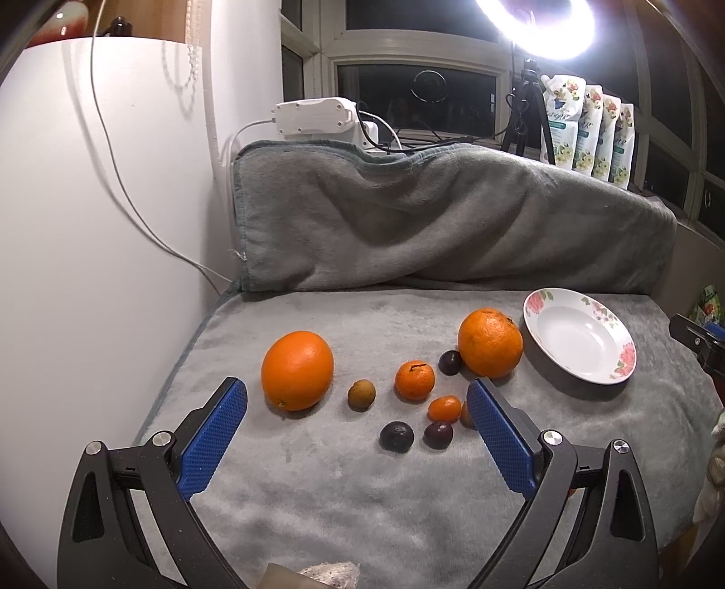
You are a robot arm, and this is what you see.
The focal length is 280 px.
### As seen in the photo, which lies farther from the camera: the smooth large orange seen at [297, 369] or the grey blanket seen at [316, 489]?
The smooth large orange.

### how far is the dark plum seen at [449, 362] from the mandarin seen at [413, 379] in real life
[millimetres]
Approx. 52 mm.

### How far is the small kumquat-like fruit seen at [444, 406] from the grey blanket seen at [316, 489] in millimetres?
Approx. 124 mm.

